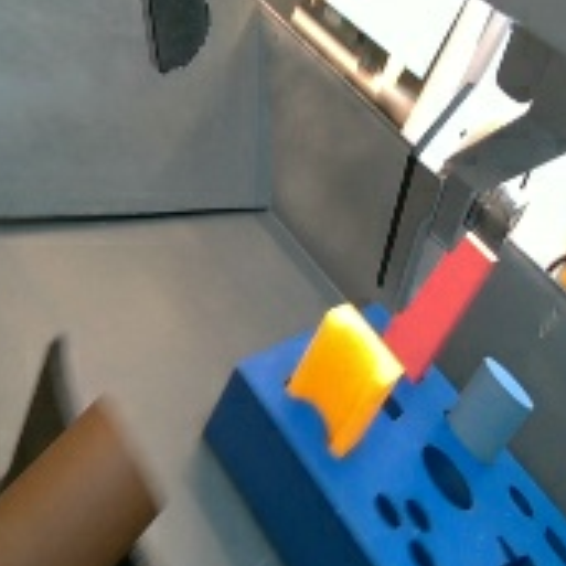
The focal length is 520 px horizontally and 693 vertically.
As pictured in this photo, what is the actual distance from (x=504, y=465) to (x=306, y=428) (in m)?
0.211

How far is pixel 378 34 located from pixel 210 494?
2.076 metres

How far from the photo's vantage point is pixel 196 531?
0.297 metres

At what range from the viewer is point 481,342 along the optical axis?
547 mm

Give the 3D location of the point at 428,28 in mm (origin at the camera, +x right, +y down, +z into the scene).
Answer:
(580, -764, 2046)

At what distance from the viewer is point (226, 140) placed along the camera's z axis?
0.578 metres

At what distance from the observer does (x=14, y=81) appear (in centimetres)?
36.6

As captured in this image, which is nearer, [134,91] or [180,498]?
[180,498]

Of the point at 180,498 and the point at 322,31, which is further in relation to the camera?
the point at 322,31

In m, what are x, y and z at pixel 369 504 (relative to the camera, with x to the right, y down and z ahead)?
(0.050, 0.098, 0.312)

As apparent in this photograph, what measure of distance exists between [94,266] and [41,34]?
14.4 centimetres

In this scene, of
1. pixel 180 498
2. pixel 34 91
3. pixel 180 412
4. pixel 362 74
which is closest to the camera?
pixel 180 498

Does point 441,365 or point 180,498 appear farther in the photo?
point 441,365

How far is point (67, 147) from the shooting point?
1.319 ft

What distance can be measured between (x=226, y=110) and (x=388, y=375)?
355 millimetres

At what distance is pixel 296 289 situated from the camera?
55.3 centimetres

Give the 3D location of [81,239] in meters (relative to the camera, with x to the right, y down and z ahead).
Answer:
(-0.160, -0.026, 0.399)

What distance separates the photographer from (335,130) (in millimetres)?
617

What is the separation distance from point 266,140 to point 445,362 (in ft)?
0.949

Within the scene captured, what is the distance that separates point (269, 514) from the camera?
1.051 ft

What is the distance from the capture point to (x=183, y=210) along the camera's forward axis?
51.3cm

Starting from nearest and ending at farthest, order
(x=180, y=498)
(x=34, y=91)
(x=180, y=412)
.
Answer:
(x=180, y=498)
(x=180, y=412)
(x=34, y=91)

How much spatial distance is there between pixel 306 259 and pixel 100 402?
0.438 m
